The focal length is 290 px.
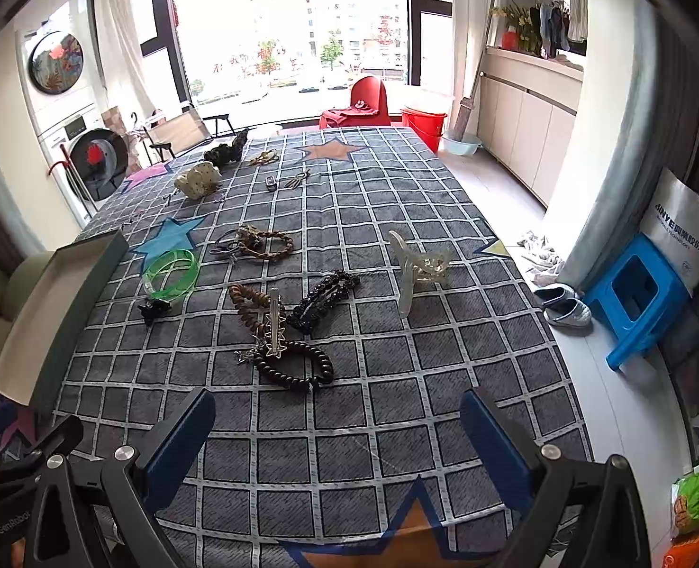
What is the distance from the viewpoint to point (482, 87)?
1.606m

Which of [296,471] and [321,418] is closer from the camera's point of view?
[296,471]

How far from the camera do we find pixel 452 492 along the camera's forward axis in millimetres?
149

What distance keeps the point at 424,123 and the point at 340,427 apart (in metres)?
1.967

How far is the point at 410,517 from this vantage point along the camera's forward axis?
140mm

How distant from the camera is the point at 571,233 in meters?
0.990

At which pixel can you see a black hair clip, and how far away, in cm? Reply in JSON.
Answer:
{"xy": [326, 297], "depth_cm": 26.3}

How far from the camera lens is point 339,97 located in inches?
74.89

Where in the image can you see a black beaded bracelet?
[297,363]

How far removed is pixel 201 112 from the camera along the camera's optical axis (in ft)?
5.614

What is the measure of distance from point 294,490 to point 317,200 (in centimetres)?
34.4

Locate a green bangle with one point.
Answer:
[172, 272]

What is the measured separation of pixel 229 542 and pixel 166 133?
1.994 metres

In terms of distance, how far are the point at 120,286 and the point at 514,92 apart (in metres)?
2.025

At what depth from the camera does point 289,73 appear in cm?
172.2

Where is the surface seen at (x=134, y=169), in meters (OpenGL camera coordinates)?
(-1.585, 0.909, -1.628)

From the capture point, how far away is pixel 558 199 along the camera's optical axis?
41.39 inches

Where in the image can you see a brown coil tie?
(250,295)

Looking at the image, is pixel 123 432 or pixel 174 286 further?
pixel 174 286

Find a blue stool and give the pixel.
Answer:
[639, 292]

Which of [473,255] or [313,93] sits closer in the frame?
[473,255]

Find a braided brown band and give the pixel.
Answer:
(262, 242)

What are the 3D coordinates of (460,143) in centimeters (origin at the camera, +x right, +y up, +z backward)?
(79.3, 100.8, -179.6)
